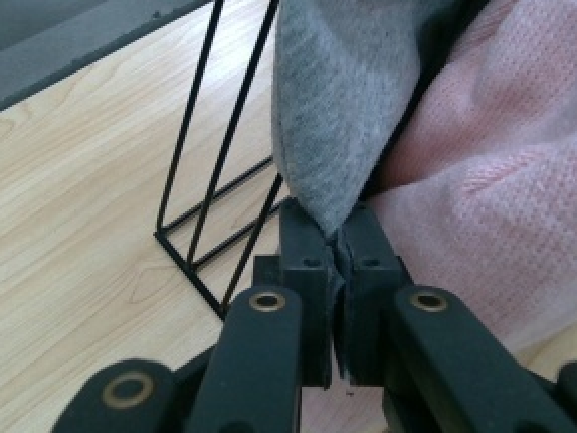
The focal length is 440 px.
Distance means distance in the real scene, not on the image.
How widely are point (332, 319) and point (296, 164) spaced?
3.3 cm

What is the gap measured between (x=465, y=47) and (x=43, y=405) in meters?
0.223

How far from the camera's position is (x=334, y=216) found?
9.8 cm

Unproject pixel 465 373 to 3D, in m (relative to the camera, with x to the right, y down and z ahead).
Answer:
(0.022, 0.019, 0.054)

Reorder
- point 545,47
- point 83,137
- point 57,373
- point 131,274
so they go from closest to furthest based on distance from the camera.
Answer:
1. point 545,47
2. point 57,373
3. point 131,274
4. point 83,137

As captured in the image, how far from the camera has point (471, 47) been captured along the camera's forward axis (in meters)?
0.109

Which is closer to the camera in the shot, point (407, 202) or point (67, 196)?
point (407, 202)

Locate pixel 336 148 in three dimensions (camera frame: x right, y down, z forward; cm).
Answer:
(1.0, -1.5, 9.2)

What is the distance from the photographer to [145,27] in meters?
1.296

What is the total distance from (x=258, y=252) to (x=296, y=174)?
5.99 inches

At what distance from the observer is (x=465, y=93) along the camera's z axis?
11.1cm

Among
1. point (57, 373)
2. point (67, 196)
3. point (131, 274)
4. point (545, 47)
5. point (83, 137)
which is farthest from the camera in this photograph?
point (83, 137)

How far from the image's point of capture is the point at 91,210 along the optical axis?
0.256 metres

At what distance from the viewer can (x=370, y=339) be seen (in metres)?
0.079

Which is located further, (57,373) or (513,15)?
(57,373)

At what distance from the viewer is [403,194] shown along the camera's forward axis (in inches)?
4.05

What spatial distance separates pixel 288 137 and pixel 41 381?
18.9 cm

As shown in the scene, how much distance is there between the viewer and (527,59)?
9.7 cm

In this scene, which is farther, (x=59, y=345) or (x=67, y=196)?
(x=67, y=196)

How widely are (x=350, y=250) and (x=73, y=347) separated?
7.23 inches

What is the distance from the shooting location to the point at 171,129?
29.1 cm

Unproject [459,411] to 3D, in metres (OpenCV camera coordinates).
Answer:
(0.019, 0.022, 0.050)

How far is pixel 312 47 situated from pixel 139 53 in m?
0.296
